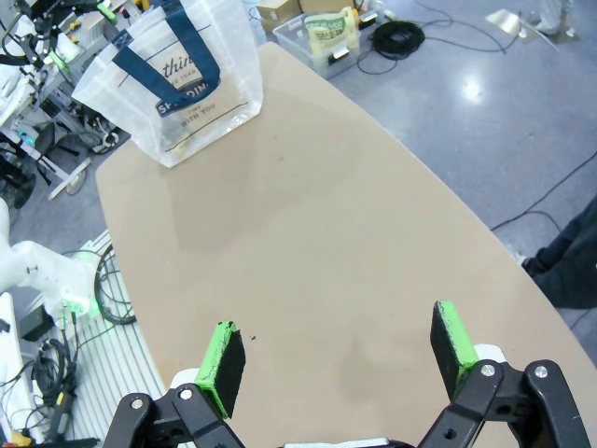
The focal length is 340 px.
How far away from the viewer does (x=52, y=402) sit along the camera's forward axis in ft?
2.22

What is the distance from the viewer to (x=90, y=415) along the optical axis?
25.34 inches

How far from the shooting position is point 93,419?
63.7 centimetres

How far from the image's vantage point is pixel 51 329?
92.6cm

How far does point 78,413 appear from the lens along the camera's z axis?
65.5cm

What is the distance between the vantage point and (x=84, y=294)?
0.94 metres

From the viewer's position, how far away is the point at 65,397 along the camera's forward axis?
2.154 feet

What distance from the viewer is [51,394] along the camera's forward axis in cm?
67.5
